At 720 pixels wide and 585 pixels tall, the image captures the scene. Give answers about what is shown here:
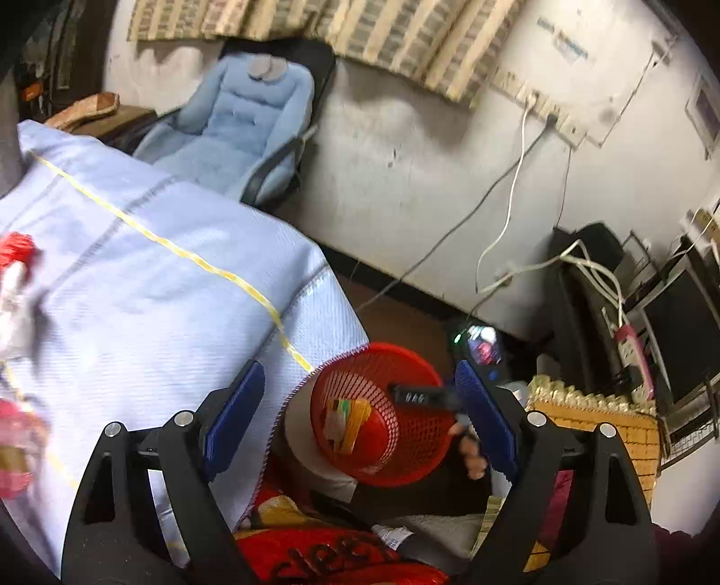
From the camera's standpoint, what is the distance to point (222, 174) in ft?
2.269

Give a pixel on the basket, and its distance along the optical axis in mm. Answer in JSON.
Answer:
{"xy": [405, 468], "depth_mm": 339}

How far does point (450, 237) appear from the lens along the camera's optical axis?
0.985 m

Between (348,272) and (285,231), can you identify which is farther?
(348,272)

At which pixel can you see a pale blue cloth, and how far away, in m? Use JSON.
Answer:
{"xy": [135, 293], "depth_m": 0.127}

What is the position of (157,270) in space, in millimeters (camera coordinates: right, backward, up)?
(-129, -142, 11)

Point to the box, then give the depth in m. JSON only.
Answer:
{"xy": [349, 421], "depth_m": 0.417}

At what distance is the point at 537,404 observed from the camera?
343mm

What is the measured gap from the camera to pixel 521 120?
2.041 feet

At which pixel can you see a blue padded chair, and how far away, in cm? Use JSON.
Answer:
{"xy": [243, 117], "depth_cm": 72.0}

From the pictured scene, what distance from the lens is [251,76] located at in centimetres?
61.7

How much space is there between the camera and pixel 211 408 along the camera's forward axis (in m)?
0.076

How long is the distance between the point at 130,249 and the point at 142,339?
0.075m

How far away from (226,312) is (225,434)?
0.275ft

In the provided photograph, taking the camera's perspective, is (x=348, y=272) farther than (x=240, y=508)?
Yes

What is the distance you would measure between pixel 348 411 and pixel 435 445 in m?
0.157

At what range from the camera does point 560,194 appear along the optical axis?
2.386 ft

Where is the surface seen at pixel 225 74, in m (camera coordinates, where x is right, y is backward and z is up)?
(-0.439, -0.615, 0.689)

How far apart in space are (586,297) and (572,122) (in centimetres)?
54.0

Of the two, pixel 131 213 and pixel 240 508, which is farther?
pixel 131 213

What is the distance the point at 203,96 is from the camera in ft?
2.094
